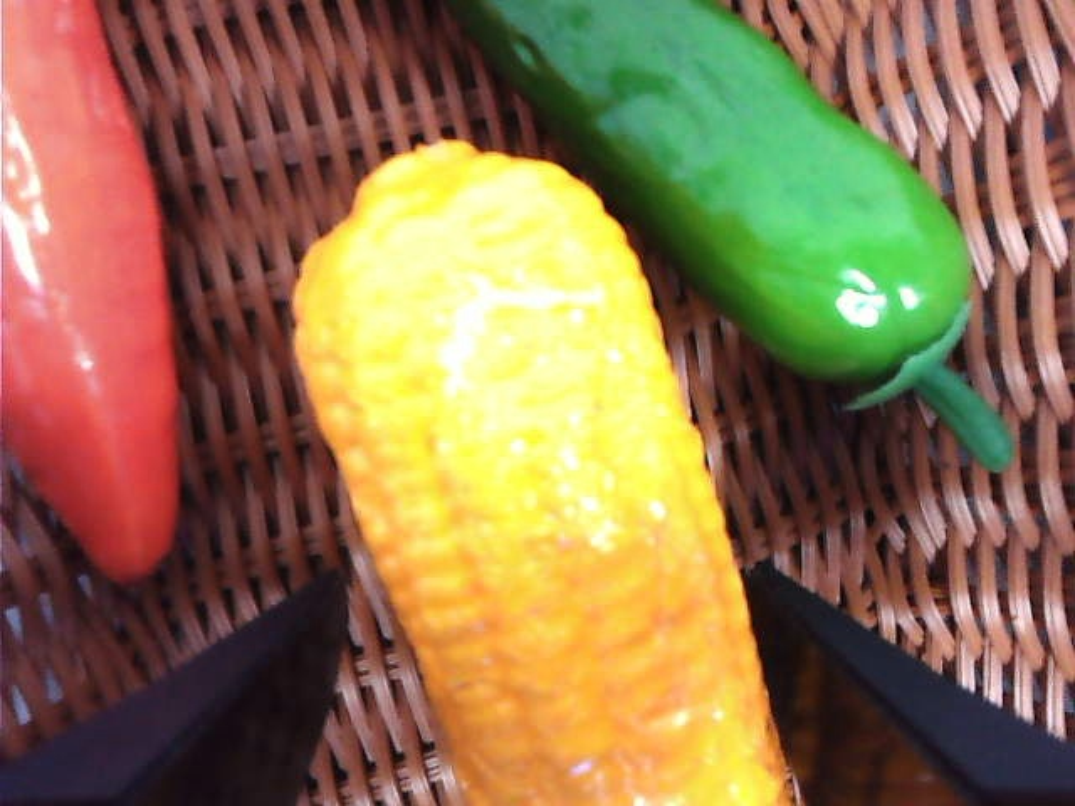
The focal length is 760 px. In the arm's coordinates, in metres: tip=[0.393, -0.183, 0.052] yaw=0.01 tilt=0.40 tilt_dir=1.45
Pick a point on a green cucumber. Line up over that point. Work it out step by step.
Green cucumber: pixel (741, 185)
Where the gripper would land: (556, 587)
Offset right in the picture ≈ 0.026 m
Offset up in the picture ≈ 0.060 m
Picture right, in the arm's axes = (cos(yaw), sin(yaw)) = (cos(0.01), sin(0.01)) = (1.000, 0.010)
Picture up, in the arm's axes = (-sin(yaw), cos(yaw)) = (-0.010, 1.000)
Move = offset right × picture right + offset up × picture up = 0.026 × (1.000, 0.010) + 0.060 × (-0.010, 1.000) = (0.025, 0.060) m
Goal = tip + move = (0.393, -0.183) + (0.025, 0.060) = (0.418, -0.123) m
Distance to move = √(0.025² + 0.060²) = 0.065 m
Lined up before moving (within 0.02 m)? 0.065 ≥ 0.02, so no
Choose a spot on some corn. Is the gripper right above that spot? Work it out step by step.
Corn: pixel (521, 486)
Where the gripper would land: (556, 587)
Offset right in the picture ≈ -0.006 m
Offset up in the picture ≈ 0.019 m
Picture right, in the arm's axes = (cos(yaw), sin(yaw)) = (cos(0.01), sin(0.01)) = (1.000, 0.010)
Picture up, in the arm's axes = (-sin(yaw), cos(yaw)) = (-0.010, 1.000)
Move = offset right × picture right + offset up × picture up = -0.006 × (1.000, 0.010) + 0.019 × (-0.010, 1.000) = (-0.006, 0.019) m
Goal = tip + move = (0.393, -0.183) + (-0.006, 0.019) = (0.387, -0.164) m
Distance to move = √((-0.006)² + 0.019²) = 0.01992 m
Lined up (within 0.02 m)? 0.01992 < 0.02, so yes
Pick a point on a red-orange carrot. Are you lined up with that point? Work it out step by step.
Red-orange carrot: pixel (76, 303)
Where the gripper would land: (556, 587)
Offset right in the picture ≈ -0.067 m
Offset up in the picture ≈ 0.044 m
Picture right, in the arm's axes = (cos(yaw), sin(yaw)) = (cos(0.01), sin(0.01)) = (1.000, 0.010)
Picture up, in the arm's axes = (-sin(yaw), cos(yaw)) = (-0.010, 1.000)
Move = offset right × picture right + offset up × picture up = -0.067 × (1.000, 0.010) + 0.044 × (-0.010, 1.000) = (-0.067, 0.043) m
Goal = tip + move = (0.393, -0.183) + (-0.067, 0.043) = (0.326, -0.140) m
Distance to move = √((-0.067)² + 0.043²) = 0.080 m
Lined up (within 0.02 m)? 0.080 ≥ 0.02, so no
